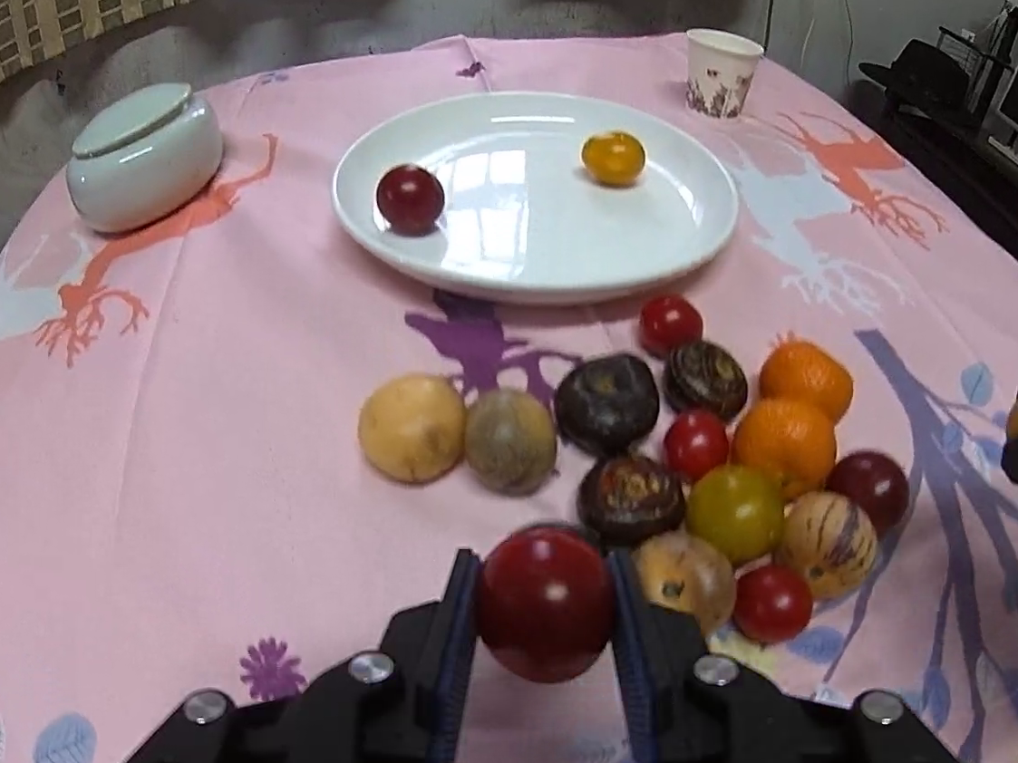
Looking at the dark red fruit located at (407, 195) and the larger red fruit located at (543, 596), the one that is larger in real life is the dark red fruit.
In this shot, the vertical image direction of the round small fruit located at (412, 420) with respect to the dark red fruit located at (407, 195) is down.
the depth move for the dark red fruit located at (407, 195) to reach the larger red fruit located at (543, 596), relative to the camera, is closer
Considering only the image's vertical axis, the way the larger red fruit located at (543, 596) lies from the dark red fruit located at (407, 195) is down.
Along the image's vertical axis, the larger red fruit located at (543, 596) is displaced from the smooth white plate located at (528, 228) in this direction: down.
the larger red fruit located at (543, 596) is the destination; in depth from the camera, the smooth white plate located at (528, 228) goes closer
the round small fruit located at (412, 420) is the destination; in depth from the camera, the larger red fruit located at (543, 596) goes farther
